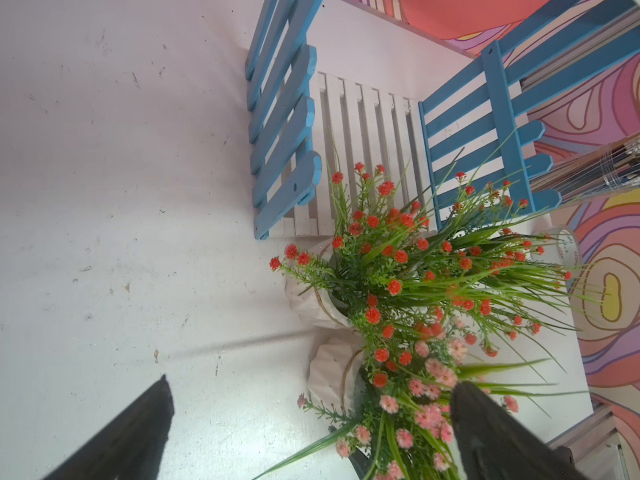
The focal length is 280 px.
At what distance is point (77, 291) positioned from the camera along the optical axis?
232 millimetres

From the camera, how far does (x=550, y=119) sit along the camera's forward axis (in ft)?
2.379

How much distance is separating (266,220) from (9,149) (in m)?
0.221

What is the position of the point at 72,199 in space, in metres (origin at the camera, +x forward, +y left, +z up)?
(0.241, 0.220, 0.034)

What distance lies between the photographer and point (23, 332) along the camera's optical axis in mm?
212

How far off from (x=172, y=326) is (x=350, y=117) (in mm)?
337

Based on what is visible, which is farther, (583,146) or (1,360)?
(583,146)

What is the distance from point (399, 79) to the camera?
0.487 meters

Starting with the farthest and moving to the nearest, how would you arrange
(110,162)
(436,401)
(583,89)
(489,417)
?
(583,89), (110,162), (436,401), (489,417)

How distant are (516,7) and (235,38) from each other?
0.551 meters

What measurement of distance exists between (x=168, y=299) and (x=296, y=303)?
12.7 cm

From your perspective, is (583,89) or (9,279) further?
(583,89)

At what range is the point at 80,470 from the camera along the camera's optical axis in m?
0.059

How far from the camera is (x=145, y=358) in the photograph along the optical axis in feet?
0.814

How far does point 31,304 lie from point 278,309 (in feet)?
0.689

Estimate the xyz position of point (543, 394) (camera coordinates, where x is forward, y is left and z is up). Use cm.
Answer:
(52.3, -39.4, -25.6)

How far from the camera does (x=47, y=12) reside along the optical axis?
0.254 m

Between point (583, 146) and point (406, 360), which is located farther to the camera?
point (583, 146)

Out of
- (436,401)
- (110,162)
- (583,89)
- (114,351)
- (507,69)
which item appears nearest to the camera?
(436,401)

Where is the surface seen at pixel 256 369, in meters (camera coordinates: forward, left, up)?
(0.293, 0.067, -0.126)

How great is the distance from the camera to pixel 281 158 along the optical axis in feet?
0.767

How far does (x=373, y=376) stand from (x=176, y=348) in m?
0.180

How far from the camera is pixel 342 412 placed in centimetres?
22.0
